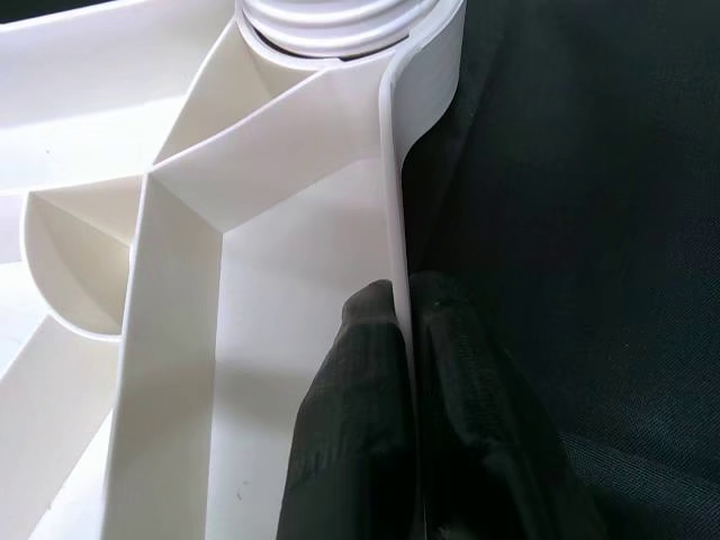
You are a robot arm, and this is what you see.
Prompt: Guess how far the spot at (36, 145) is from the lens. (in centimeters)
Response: I'd estimate 17.6 cm.

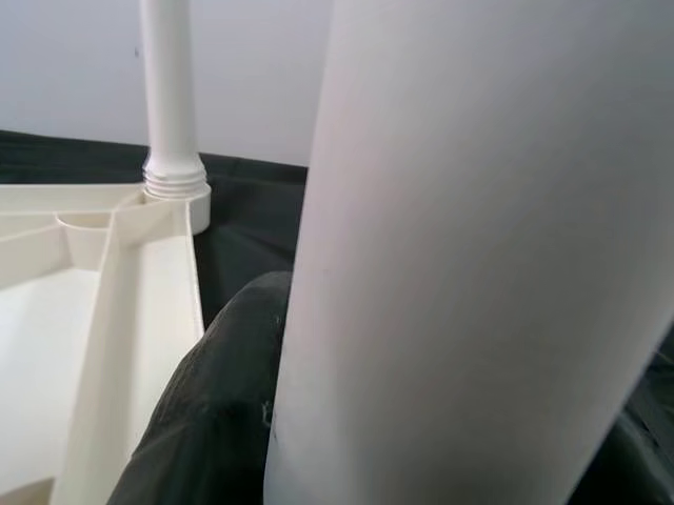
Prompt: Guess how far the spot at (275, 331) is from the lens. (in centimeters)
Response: I'd estimate 6.7 cm.

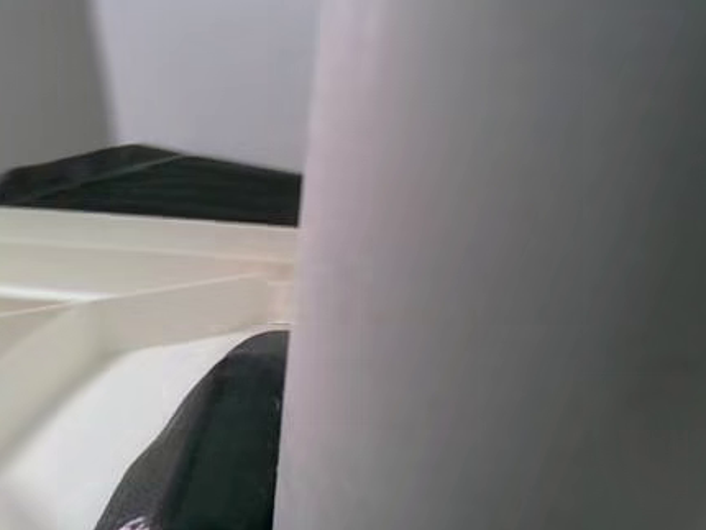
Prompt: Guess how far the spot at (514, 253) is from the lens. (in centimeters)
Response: I'd estimate 4.6 cm.

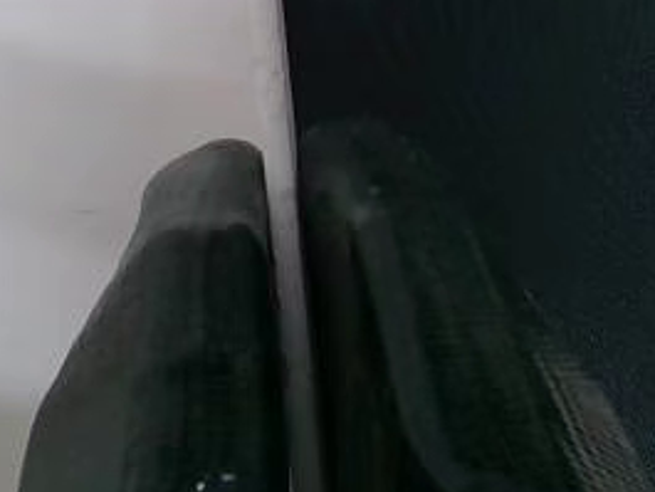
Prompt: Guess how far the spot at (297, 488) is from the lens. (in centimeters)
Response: I'd estimate 7.4 cm.

